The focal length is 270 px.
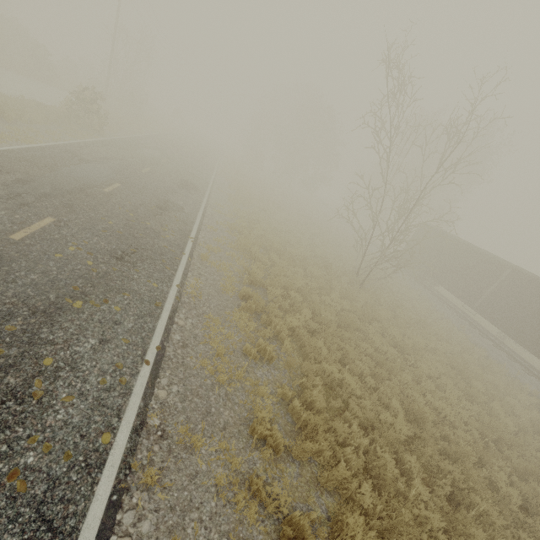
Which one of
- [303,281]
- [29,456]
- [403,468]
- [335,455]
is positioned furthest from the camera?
[303,281]

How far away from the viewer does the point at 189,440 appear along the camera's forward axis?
4461 millimetres

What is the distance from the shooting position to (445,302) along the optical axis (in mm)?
22141

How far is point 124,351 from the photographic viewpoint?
5082 mm

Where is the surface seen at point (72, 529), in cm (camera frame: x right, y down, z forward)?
(-216, 284, 296)

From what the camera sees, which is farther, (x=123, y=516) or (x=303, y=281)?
(x=303, y=281)

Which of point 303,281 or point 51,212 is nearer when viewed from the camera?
point 51,212

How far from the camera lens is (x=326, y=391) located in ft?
24.3

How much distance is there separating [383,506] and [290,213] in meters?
23.3

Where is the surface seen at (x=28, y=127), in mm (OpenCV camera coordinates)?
(-11849, -6969, 13234)

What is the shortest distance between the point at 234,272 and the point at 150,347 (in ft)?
17.4

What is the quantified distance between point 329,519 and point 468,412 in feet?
25.1

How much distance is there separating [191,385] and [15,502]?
274cm

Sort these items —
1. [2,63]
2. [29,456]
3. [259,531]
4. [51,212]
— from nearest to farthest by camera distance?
[29,456] → [259,531] → [51,212] → [2,63]

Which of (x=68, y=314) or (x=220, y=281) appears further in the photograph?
(x=220, y=281)

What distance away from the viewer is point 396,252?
15.1 meters

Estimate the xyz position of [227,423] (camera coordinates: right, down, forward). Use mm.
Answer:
(-795, 2856, 5035)

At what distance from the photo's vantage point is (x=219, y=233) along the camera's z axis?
13328 mm

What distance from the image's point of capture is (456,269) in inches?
837

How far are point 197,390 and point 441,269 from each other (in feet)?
76.4

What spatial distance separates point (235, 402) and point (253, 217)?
45.6 feet

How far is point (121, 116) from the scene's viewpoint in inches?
1107
